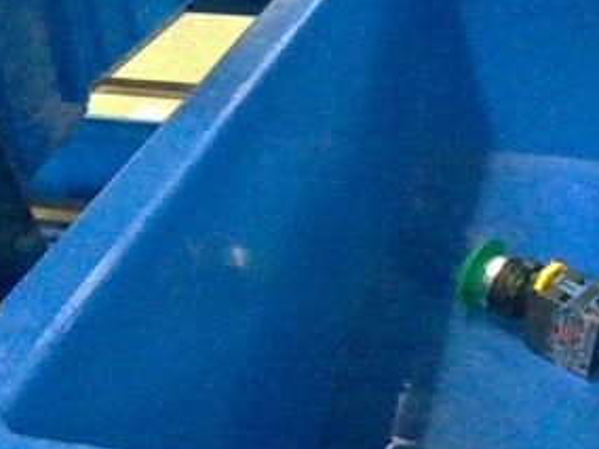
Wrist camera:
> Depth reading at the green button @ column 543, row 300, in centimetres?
37.7
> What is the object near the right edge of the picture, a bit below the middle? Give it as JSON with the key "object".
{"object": "green push button with a dark switch body"}
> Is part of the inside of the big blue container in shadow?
Yes, part of its inside is darkened by shadow.
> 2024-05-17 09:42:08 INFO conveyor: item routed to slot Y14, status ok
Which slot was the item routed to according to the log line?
Slot Y14
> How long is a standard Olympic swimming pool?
50 metres
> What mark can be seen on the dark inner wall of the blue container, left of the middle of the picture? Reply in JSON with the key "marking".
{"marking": "a small pale, whitish spot"}
